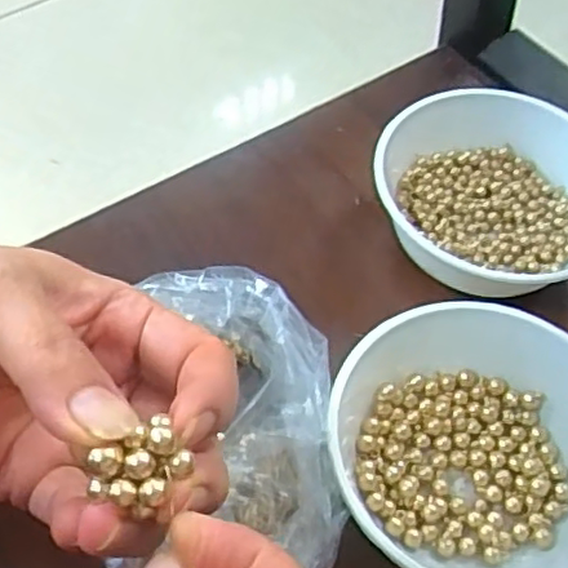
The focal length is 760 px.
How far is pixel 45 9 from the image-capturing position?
48.63 inches

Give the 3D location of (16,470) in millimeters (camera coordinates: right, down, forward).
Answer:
(-82, 57, 231)

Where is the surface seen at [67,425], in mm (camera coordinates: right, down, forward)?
(-53, 35, 186)

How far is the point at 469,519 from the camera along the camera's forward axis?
0.292m

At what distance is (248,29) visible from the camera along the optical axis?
4.113ft

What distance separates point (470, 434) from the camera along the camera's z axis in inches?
12.30

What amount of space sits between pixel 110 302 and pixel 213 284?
0.084 m

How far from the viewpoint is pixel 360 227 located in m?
0.380

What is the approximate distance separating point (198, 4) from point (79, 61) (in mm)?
218

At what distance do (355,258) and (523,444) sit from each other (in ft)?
0.385

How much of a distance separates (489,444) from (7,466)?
7.41 inches

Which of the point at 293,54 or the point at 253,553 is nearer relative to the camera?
the point at 253,553

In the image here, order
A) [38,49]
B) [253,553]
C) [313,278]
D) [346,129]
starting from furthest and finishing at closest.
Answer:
[38,49] → [346,129] → [313,278] → [253,553]

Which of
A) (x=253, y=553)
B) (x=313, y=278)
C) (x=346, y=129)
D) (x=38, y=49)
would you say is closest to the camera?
(x=253, y=553)

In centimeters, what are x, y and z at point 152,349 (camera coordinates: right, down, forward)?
(-4.1, 2.0, 23.4)

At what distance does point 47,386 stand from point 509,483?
0.195m

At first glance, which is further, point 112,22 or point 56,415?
point 112,22

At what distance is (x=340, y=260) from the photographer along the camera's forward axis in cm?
37.0

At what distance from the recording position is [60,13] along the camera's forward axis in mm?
1229

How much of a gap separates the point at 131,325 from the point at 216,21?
1116 mm

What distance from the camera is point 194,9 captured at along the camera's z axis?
1.267 meters

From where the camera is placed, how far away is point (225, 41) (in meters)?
1.259

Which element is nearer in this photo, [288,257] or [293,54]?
[288,257]
